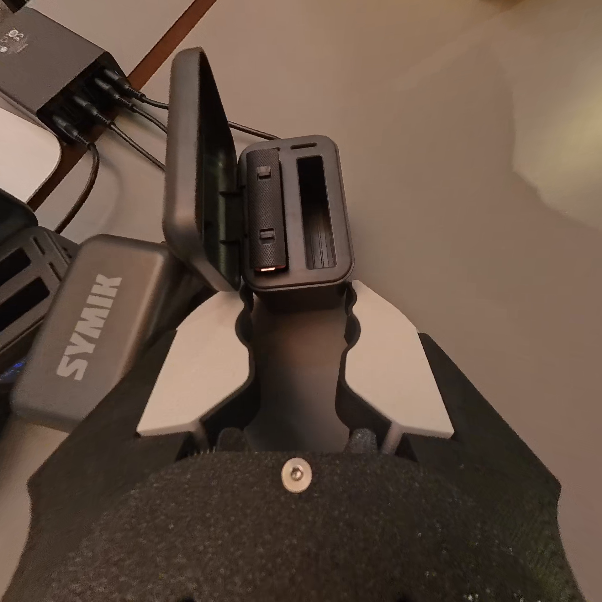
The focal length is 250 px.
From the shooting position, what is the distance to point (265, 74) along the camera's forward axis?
0.654ft

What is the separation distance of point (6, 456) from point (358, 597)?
0.676 feet

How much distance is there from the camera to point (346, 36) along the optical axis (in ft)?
0.665

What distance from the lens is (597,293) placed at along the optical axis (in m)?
0.140

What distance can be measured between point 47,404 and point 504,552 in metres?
0.128

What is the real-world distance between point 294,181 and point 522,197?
14.9 centimetres

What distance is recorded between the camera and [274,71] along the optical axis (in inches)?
7.85

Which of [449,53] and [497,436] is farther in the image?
[449,53]

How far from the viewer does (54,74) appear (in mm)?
177

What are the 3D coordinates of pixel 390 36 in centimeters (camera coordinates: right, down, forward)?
(7.1, -20.9, 19.9)

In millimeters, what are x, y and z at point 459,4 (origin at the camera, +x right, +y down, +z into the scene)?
(127, -237, 202)

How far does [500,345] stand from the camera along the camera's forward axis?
137 millimetres

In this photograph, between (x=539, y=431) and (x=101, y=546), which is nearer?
(x=101, y=546)

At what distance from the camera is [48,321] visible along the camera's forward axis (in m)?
0.094

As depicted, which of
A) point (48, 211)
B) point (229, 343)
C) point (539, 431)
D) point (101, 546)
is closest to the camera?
point (101, 546)

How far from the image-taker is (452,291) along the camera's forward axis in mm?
146

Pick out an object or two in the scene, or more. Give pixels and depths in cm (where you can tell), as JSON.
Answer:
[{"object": "cable hub", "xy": [49, 65]}, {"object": "open charger", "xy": [301, 283], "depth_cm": 10.2}]

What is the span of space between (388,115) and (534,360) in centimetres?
18.1
